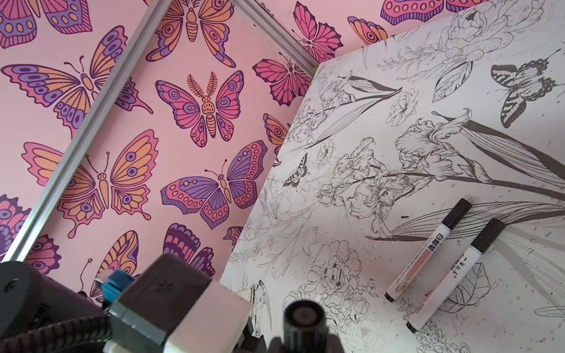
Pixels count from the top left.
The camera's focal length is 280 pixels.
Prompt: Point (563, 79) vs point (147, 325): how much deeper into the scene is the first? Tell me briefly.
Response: About 18.1 centimetres further away.

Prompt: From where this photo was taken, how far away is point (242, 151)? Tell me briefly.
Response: Maybe 79.6 centimetres.

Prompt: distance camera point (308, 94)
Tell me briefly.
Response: The camera is 76.3 centimetres from point (308, 94).

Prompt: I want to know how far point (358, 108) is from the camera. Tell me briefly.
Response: That's 55.8 centimetres.

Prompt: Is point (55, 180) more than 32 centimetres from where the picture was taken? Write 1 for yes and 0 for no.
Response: 1

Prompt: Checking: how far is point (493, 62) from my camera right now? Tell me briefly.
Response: I'd say 35.9 centimetres.

